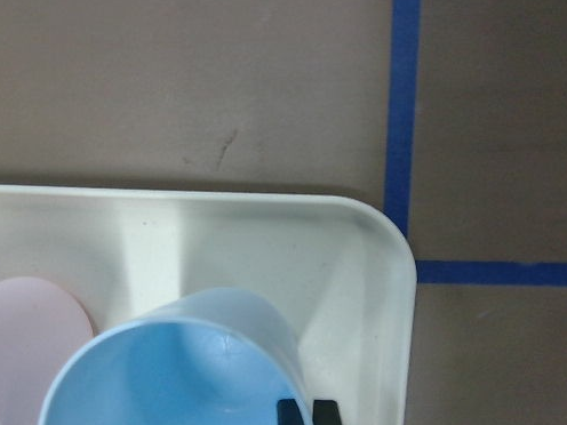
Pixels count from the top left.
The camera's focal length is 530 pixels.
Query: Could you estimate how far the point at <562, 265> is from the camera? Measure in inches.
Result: 8.4
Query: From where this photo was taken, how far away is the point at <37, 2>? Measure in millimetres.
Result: 215
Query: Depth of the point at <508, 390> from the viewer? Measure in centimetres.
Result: 22.6
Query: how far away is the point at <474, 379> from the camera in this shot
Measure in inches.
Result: 8.9
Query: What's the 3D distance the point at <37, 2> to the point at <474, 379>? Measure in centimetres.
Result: 24.1
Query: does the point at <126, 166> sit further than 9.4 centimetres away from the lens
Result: yes
